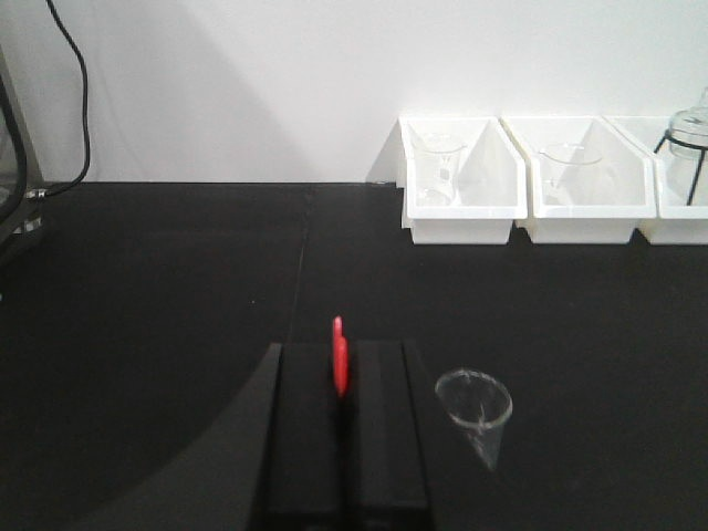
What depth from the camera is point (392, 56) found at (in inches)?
32.85

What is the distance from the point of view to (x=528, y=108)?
2.860 ft

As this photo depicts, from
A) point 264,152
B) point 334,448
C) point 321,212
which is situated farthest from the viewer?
point 264,152

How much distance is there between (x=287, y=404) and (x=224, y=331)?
524 millimetres

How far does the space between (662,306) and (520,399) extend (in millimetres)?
244

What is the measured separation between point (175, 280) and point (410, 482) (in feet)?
2.133

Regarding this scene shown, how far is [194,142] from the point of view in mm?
909

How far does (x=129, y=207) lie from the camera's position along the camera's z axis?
86.3cm

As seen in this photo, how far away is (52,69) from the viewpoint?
0.852m

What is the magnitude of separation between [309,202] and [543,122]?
39.5 centimetres

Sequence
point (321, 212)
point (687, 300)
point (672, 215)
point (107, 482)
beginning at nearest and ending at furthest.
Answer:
point (107, 482)
point (687, 300)
point (672, 215)
point (321, 212)

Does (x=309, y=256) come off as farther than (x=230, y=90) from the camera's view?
No

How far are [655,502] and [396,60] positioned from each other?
65.2cm

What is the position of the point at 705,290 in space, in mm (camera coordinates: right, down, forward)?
(436, 59, 659)

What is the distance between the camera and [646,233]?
2.481ft

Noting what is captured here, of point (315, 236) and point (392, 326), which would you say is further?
point (315, 236)

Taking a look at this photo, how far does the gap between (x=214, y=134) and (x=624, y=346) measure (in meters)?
0.667

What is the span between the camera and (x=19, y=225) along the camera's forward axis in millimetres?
755

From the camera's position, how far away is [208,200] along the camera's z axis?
88.1cm

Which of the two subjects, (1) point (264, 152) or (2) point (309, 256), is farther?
(1) point (264, 152)

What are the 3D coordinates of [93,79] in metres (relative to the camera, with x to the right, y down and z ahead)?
(-0.385, -0.253, 0.858)

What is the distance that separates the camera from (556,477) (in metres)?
0.444

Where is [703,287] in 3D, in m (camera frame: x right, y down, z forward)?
(0.438, 0.055, 0.665)
